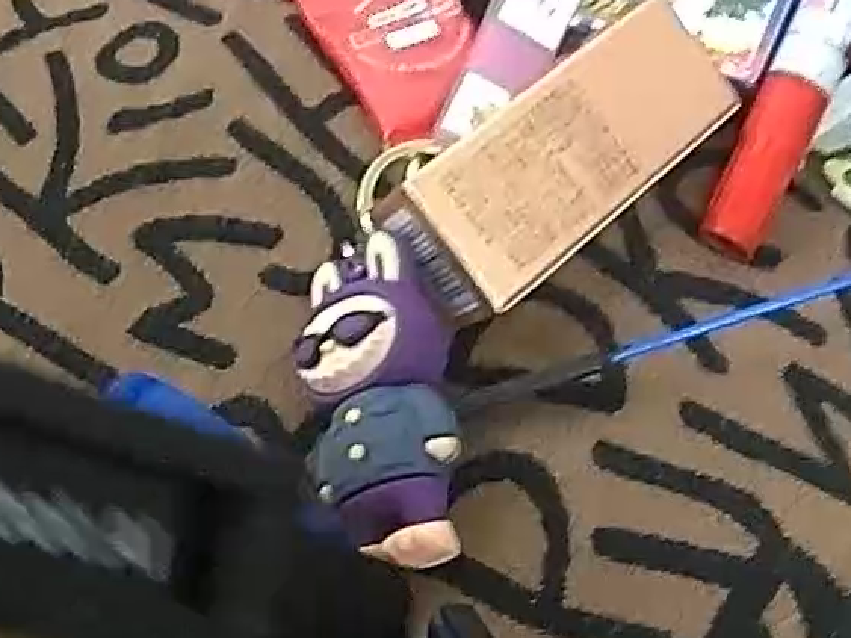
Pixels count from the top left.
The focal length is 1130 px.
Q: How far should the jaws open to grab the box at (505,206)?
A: The box at (505,206): about 3.0 cm.
